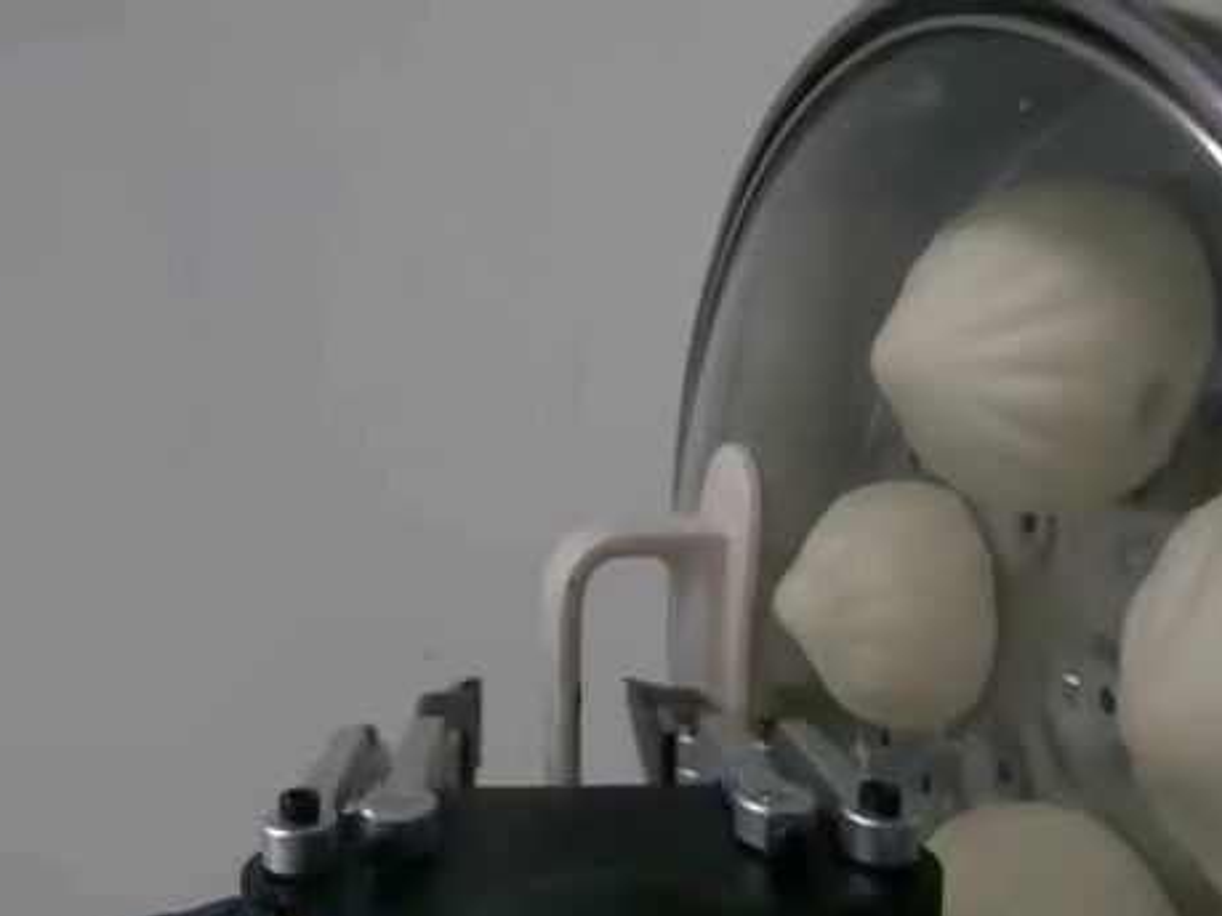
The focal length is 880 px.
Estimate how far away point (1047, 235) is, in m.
0.185
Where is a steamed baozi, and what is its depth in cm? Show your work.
Pixel: (885, 592)
Edge pixels: (833, 506), (970, 706)
Apparent size = √((970 − 833)² + (706 − 506)²) = 242 px
Real size ≈ 6.9 cm
Depth = focal length × real size ÷ apparent size = 880 × 6.9 ÷ 242 = 25.1 cm
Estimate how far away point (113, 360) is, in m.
0.495
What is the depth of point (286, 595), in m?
0.515
